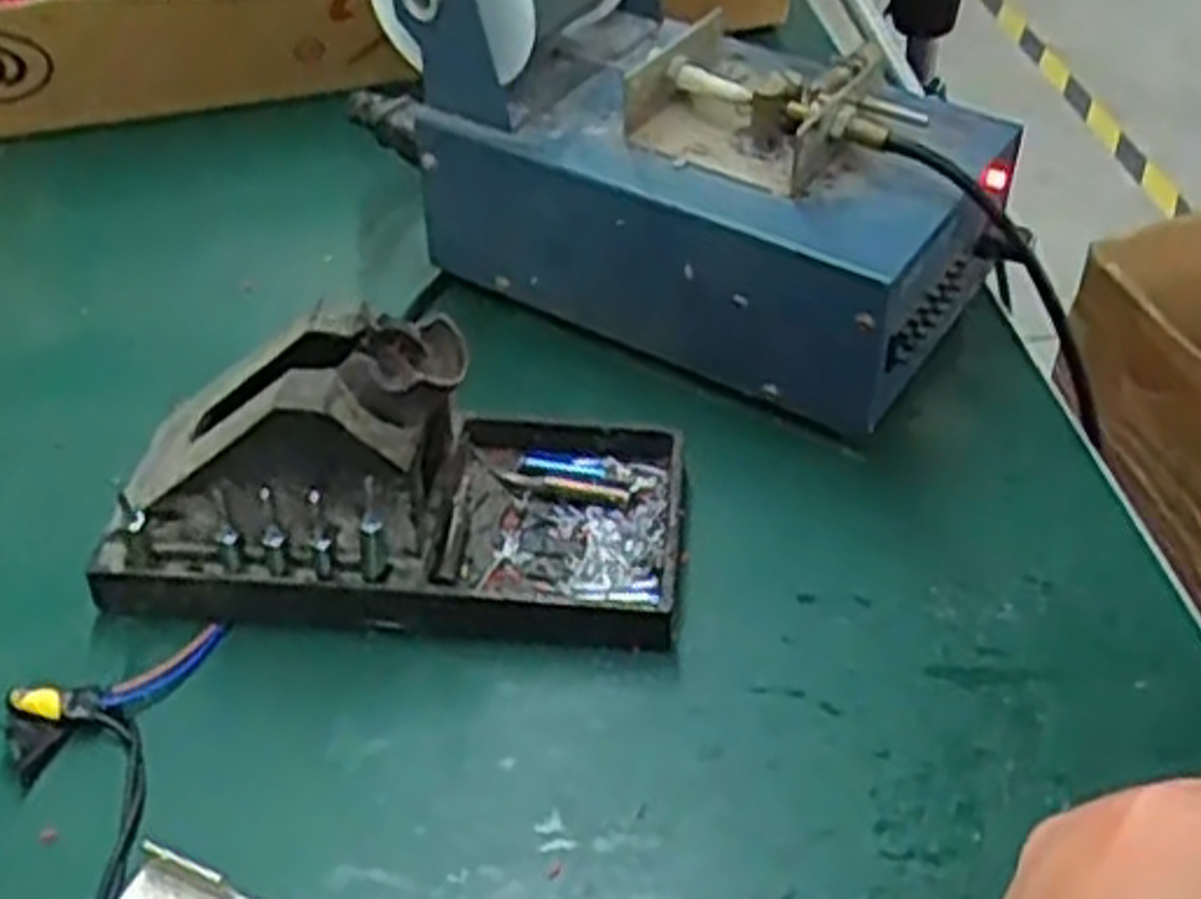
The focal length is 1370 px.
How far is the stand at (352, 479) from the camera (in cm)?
39.0
